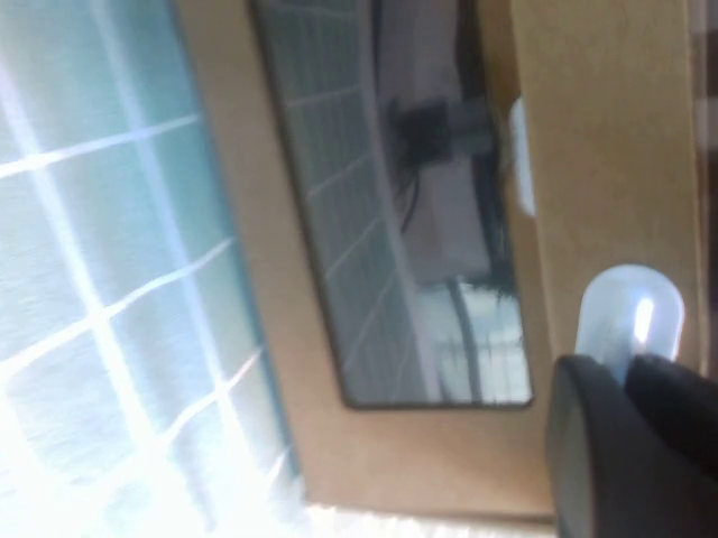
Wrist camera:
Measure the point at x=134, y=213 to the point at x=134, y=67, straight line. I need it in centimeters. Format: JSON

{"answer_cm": 5}

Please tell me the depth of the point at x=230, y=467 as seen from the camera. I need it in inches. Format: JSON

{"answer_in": 10}

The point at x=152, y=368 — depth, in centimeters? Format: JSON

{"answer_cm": 22}

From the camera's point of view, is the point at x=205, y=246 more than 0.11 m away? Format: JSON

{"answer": true}

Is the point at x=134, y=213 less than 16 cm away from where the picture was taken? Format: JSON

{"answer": false}

